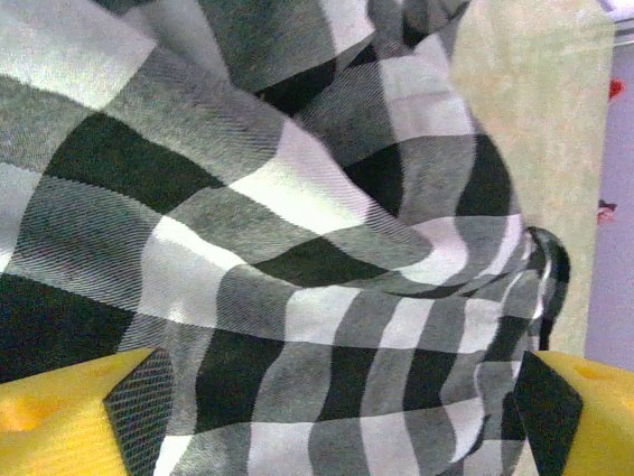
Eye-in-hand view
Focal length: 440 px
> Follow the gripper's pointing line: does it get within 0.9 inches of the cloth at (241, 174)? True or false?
False
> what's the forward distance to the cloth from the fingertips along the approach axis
Approximately 1.9 inches
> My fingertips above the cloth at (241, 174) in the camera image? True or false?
False
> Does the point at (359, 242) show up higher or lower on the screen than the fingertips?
Higher
